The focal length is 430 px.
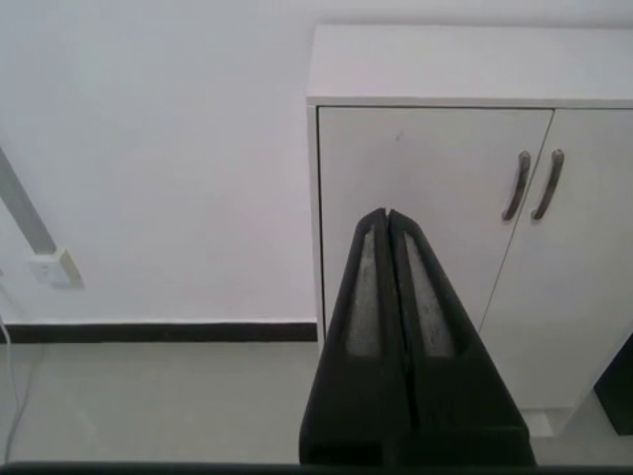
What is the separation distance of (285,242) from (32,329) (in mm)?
650

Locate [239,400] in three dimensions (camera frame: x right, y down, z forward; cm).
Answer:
(-16.4, 35.0, 94.3)

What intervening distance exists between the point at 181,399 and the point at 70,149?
54.7 cm

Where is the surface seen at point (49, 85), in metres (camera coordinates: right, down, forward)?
(-0.391, -0.224, 0.671)

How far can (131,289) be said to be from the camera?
95.1 cm

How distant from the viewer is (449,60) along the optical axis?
18.40 inches

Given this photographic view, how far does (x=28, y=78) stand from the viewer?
0.667m

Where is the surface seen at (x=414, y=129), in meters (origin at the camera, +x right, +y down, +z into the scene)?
(0.094, -0.103, 0.408)

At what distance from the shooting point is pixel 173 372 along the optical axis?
99.5cm

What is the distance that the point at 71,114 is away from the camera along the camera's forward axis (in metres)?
0.698

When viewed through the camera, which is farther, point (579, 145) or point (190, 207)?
point (190, 207)

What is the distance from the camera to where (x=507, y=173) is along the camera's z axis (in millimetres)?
441

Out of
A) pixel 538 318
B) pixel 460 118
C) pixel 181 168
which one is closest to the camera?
pixel 460 118

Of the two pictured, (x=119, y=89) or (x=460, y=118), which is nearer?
(x=460, y=118)

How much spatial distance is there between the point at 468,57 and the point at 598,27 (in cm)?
27.4

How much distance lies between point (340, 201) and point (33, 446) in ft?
2.869

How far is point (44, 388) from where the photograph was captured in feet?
3.251

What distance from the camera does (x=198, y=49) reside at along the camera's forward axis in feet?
2.064

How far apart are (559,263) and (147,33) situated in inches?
24.90

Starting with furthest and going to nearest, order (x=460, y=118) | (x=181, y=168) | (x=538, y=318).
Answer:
(x=181, y=168), (x=538, y=318), (x=460, y=118)

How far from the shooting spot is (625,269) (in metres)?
0.528

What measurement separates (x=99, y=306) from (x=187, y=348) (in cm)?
21.2

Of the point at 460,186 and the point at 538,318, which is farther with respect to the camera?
the point at 538,318
